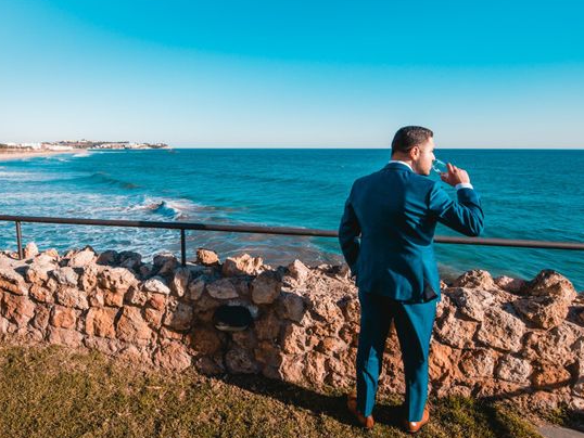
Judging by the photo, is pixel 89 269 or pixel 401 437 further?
pixel 89 269

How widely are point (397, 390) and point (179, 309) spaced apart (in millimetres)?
2177

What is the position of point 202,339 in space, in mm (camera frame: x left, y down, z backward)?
(890, 1203, -3821)

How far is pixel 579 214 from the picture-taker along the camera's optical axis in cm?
3022

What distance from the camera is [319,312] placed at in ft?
11.3

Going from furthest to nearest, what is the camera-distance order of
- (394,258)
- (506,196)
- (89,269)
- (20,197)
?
(506,196) > (20,197) > (89,269) > (394,258)

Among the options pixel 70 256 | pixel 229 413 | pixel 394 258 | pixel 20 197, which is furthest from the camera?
pixel 20 197

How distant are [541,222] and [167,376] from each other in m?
29.0

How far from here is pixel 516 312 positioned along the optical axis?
338 centimetres

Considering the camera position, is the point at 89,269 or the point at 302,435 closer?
the point at 302,435

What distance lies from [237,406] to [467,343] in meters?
2.05

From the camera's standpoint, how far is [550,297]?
11.0 ft

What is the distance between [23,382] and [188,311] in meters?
1.58

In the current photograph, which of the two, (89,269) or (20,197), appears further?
(20,197)

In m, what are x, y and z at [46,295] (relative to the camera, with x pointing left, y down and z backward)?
(2.63, 0.82, -4.09)

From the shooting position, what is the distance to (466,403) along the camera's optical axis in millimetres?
3349

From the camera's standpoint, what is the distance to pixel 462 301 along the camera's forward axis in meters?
3.35

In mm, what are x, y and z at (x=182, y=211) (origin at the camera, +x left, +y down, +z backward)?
(7435, -462, -26356)

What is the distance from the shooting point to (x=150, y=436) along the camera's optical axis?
115 inches

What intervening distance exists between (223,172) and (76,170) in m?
24.3

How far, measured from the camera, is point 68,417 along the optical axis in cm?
308

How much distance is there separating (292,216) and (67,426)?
24.8m

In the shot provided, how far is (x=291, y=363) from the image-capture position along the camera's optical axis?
360cm
